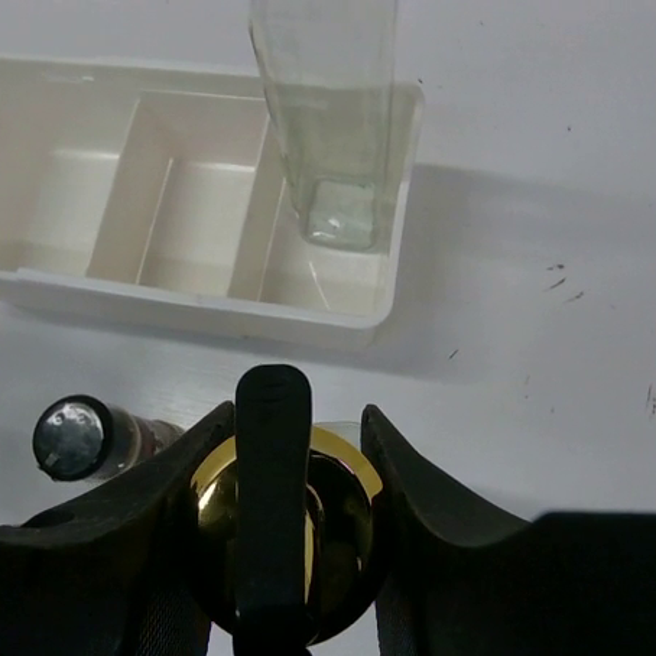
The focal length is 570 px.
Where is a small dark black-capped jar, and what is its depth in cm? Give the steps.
Pixel: (84, 439)
Opposite edges: (92, 480), (116, 408)
Span in the image = √((116 − 92)² + (480 − 408)²) = 76 px
True span ≈ 3.5 cm
Distance from the camera = focal length × true span / span in the image = 570 × 3.5 / 76 = 26.2 cm
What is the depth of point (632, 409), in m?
0.332
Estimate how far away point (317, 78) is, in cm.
24.0
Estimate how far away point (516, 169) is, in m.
0.380
